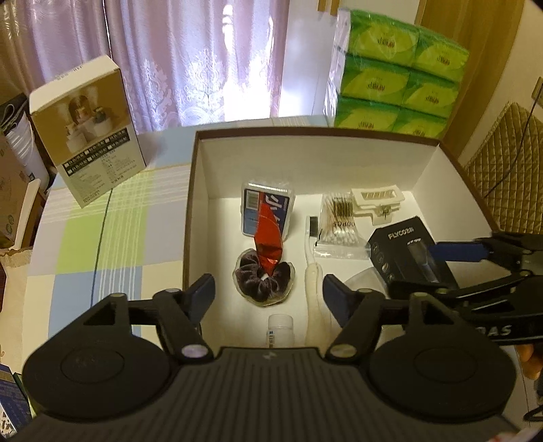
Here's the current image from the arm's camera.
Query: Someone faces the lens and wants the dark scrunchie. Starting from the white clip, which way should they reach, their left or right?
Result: right
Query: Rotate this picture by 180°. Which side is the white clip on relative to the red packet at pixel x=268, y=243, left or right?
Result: left
